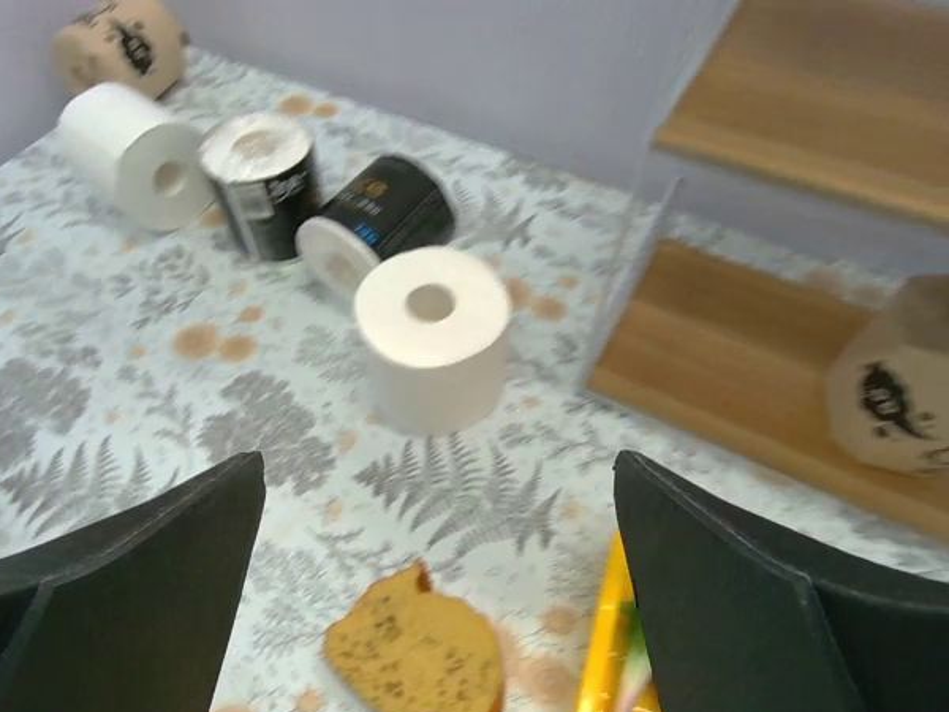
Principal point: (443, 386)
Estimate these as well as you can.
**Question:** Report the 3D vector pointing from the gripper's fingertips to the plain white paper-towel roll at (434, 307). Axes: x right, y up, z forward. Units: m.
**Answer:** -0.005, 0.077, 0.307

